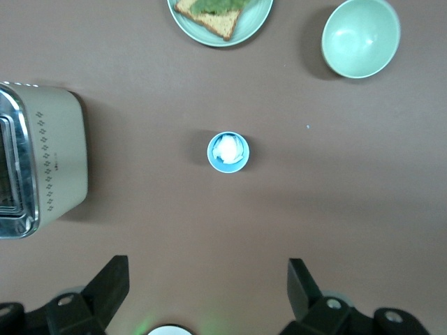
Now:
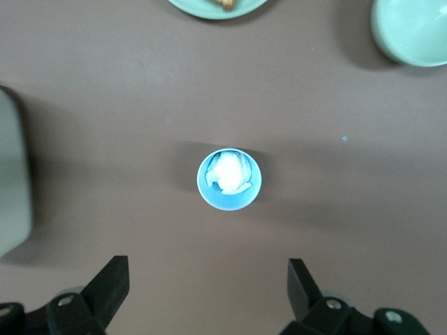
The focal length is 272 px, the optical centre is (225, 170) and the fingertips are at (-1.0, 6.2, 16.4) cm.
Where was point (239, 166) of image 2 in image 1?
[234, 145]
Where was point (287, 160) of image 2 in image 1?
[268, 141]
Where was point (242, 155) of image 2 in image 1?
[237, 137]
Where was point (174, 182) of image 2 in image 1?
[189, 158]
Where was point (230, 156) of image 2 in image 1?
[229, 138]
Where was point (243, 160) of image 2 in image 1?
[237, 141]
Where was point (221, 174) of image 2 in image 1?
[223, 150]
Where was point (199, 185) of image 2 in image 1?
[208, 157]
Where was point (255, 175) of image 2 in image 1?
[246, 150]
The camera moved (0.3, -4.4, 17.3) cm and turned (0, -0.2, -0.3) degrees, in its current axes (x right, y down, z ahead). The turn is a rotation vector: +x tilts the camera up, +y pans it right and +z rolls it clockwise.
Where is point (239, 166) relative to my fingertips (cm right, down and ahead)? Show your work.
Same point in image 1: (234, 145)
Lens distortion: small
With the camera's turn undone = (234, 145) rotated by (0, 0.2, 0.3) degrees = (235, 145)
Parallax in y = 145 - 166 = -21 px
Pixels from centre = 145 - 170 = -25 px
Depth = (focal length * move down - pixels from centre * move ahead) / parallax = (272 * (-4.4) - (-25) * 17.3) / (-21) = (-1196.8 - (-432.5)) / (-21) = -764.3 / (-21) = 36.4 cm
Right of the camera = (x - centre x) * depth / focal length = (239 - 225) * 36.4 / 272 = 1.9 cm
Down from the camera = (y - centre y) * depth / focal length = (166 - 170) * 36.4 / 272 = -0.5 cm
From the fingertips = (right, down, depth) - fingertips = (1.9, -0.5, 36.4) - (-1.0, 6.2, 16.4) = (2.9, -6.7, 20.0) cm
Between the fingers? no
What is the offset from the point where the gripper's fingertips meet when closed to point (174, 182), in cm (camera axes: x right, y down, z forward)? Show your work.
Same point in image 1: (189, 158)
Lens distortion: small
With the camera's turn undone = (189, 158) rotated by (0, 0.2, 0.3) degrees = (190, 158)
Parallax in y = 158 - 182 = -24 px
Pixels from centre = 158 - 170 = -12 px
Depth = (focal length * move down - pixels from centre * move ahead) / parallax = (272 * (-4.4) - (-12) * 17.3) / (-24) = (-1196.8 - (-207.6)) / (-24) = -989.2 / (-24) = 41.2 cm
Right of the camera = (x - centre x) * depth / focal length = (174 - 225) * 41.2 / 272 = -7.7 cm
Down from the camera = (y - centre y) * depth / focal length = (182 - 170) * 41.2 / 272 = 1.8 cm
From the fingertips = (right, down, depth) - fingertips = (-7.7, 1.8, 41.2) - (-1.0, 6.2, 16.4) = (-6.7, -4.4, 24.8) cm
Between the fingers? no
